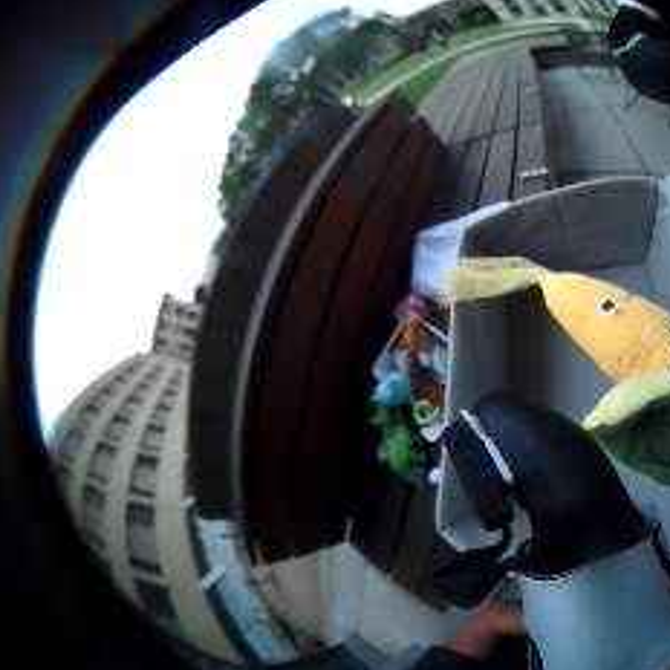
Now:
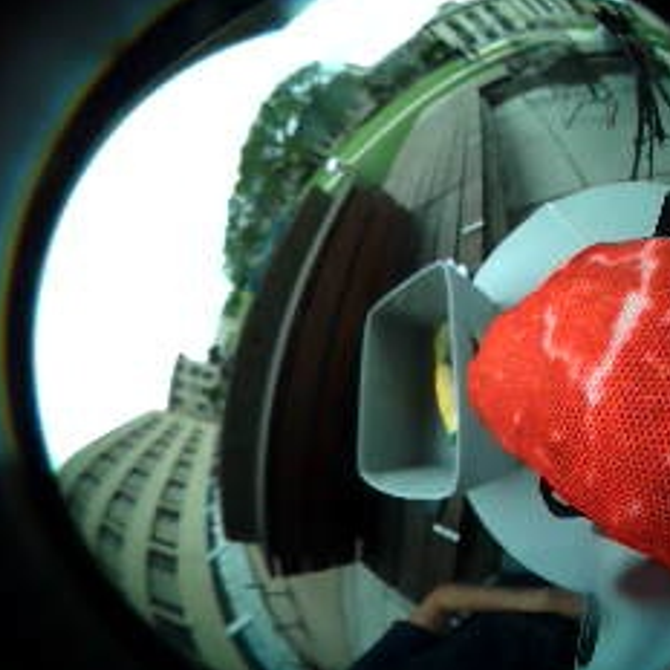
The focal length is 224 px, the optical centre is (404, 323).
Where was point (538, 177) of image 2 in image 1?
[593, 146]
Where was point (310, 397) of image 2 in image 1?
[309, 354]
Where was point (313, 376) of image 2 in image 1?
[315, 328]
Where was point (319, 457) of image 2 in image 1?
[316, 429]
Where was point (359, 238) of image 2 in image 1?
[388, 160]
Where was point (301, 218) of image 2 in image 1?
[318, 124]
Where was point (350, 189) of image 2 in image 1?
[383, 103]
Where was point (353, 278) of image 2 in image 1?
[376, 207]
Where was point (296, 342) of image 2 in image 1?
[295, 280]
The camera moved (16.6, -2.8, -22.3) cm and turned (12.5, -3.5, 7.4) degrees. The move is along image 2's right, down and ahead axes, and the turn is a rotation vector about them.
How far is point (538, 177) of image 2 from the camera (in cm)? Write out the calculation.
Same point in image 1: (593, 146)
Lens distortion: too large to triangulate
Estimated depth ≈ 127.6 cm
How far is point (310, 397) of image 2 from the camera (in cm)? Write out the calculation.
Same point in image 1: (309, 354)
Lens distortion: too large to triangulate
Estimated depth ≈ 91.9 cm
